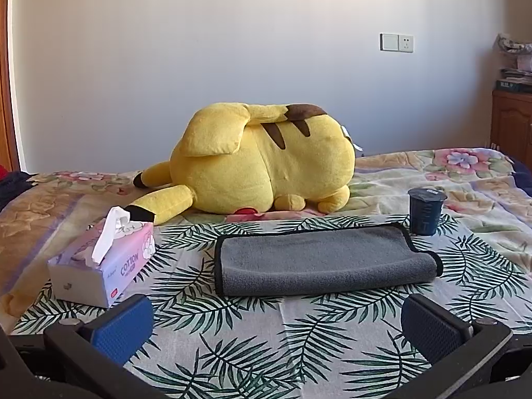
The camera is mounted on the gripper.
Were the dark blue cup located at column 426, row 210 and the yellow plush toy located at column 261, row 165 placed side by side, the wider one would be the yellow plush toy.
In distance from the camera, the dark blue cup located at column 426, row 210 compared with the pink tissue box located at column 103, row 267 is farther.
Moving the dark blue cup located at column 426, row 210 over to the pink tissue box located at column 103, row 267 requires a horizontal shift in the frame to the left.
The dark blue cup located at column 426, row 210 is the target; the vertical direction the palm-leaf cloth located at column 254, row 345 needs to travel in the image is up.
